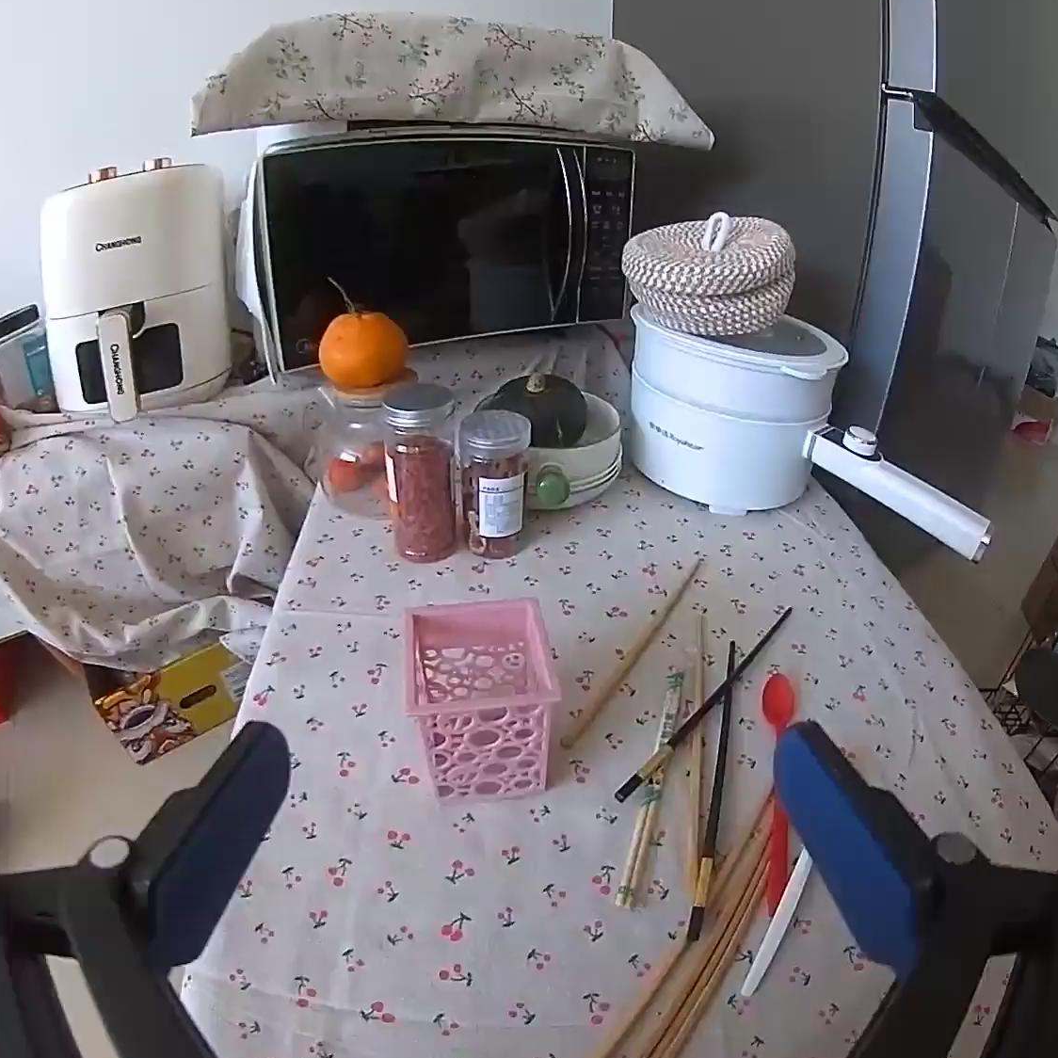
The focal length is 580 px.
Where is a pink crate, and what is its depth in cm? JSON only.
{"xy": [468, 739], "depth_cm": 28.8}
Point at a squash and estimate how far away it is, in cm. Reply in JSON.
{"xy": [363, 348], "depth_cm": 46.9}
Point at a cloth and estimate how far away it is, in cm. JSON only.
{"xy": [410, 973], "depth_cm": 24.0}
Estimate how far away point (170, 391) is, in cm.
54.0
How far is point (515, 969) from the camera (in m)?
0.246
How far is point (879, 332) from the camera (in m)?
0.561
